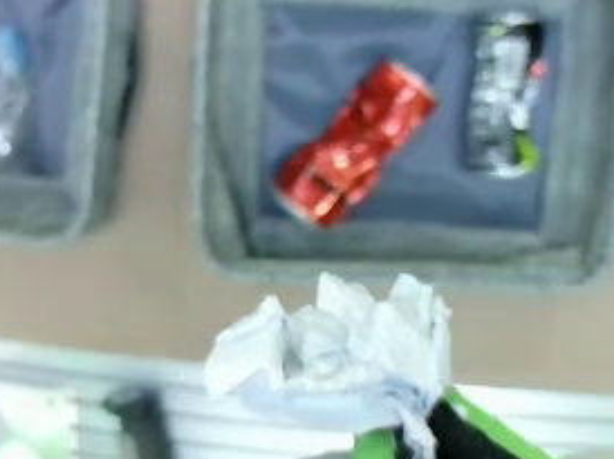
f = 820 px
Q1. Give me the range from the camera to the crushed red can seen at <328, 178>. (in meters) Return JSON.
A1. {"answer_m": 0.557}

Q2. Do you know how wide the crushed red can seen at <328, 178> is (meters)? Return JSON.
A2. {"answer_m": 0.045}

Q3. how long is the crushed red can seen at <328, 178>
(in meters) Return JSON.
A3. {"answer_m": 0.124}

